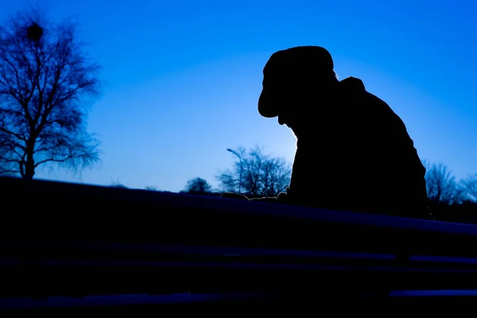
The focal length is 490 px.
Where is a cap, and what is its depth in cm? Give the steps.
Location: (291, 71)
Opposite edges: (258, 98), (323, 48)
Apparent size = √((323 - 258)² + (98 - 48)²) = 82 px
Physical size ≈ 31.0 cm
Distance from the camera = focal length · physical size / apparent size = 490 · 31.0 / 82 = 185.2 cm
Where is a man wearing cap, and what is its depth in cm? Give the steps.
Location: (340, 140)
Opposite edges: (270, 57), (423, 218)
Apparent size = √((423 - 270)² + (218 - 57)²) = 222 px
Physical size ≈ 76.8 cm
Distance from the camera = focal length · physical size / apparent size = 490 · 76.8 / 222 = 169.5 cm
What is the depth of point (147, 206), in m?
1.003
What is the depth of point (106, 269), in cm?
111.0
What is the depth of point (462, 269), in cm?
141.6
